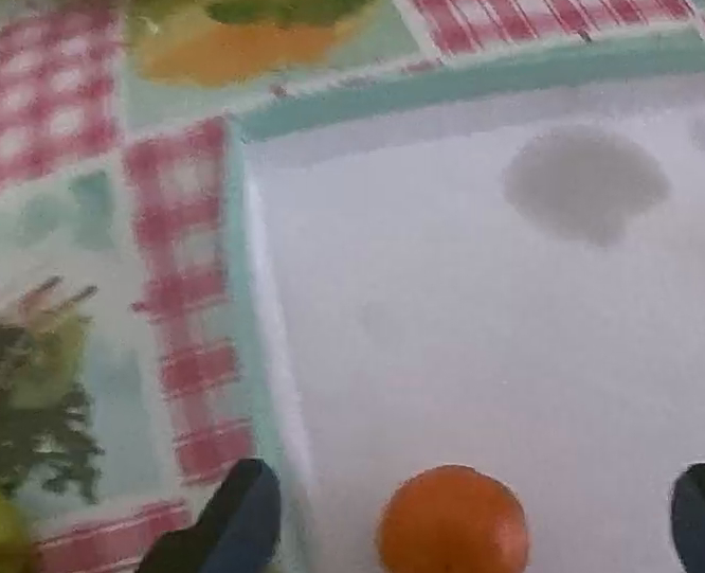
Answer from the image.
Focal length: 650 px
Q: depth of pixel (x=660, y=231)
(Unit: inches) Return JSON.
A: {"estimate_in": 7.7}
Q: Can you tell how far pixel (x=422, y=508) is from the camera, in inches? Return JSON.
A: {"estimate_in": 5.5}
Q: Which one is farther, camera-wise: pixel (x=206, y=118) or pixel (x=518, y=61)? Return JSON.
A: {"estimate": "pixel (x=206, y=118)"}
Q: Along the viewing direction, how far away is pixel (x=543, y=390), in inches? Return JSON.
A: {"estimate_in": 7.0}
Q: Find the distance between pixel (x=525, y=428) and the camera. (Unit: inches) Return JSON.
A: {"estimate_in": 6.8}
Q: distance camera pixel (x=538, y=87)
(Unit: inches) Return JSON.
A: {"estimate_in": 8.0}
